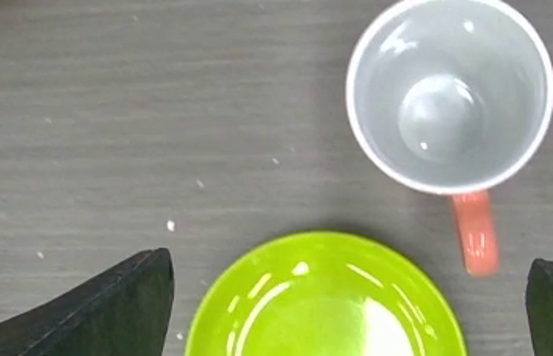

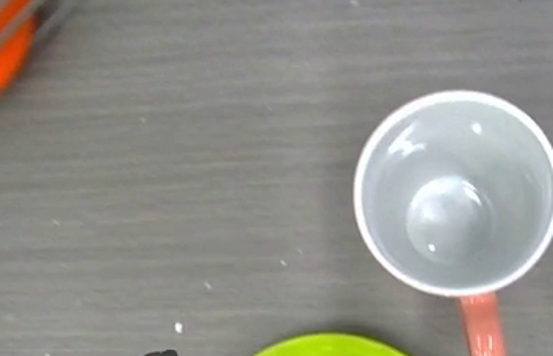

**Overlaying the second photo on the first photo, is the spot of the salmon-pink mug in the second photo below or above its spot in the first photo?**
below

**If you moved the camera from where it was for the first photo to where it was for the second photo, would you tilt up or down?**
up

